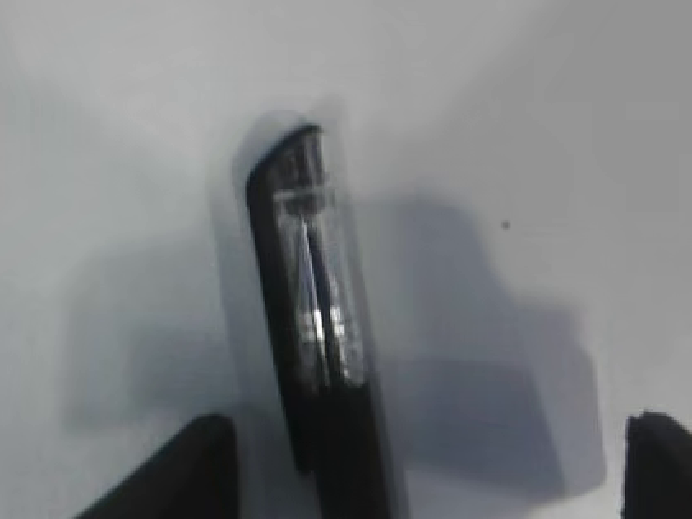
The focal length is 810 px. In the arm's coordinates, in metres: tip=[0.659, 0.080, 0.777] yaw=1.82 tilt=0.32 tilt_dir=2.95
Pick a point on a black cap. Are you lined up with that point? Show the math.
Black cap: at (321, 383)
Spot straight below the gripper: (428, 460)
Error right in the image ~ -0.016 m
Error up in the image ~ 0.014 m
Image right, in the arm's axes = (cos(yaw), sin(yaw)) = (cos(1.82), sin(1.82)) = (-0.247, 0.969)
Image up, in the arm's axes = (-sin(yaw), cos(yaw)) = (-0.969, -0.247)
Move = error right * image right + error up * image up = -0.016 * (-0.247, 0.969) + 0.014 * (-0.969, -0.247) = (-0.010, -0.019) m
Target = tip + move = (0.659, 0.080) + (-0.010, -0.019) = (0.649, 0.061) m
Distance to move = sqrt((-0.010)**2 + (-0.019)**2) = 0.021 m
Lined up (within 0.02 m)? 0.021 >= 0.02, so no
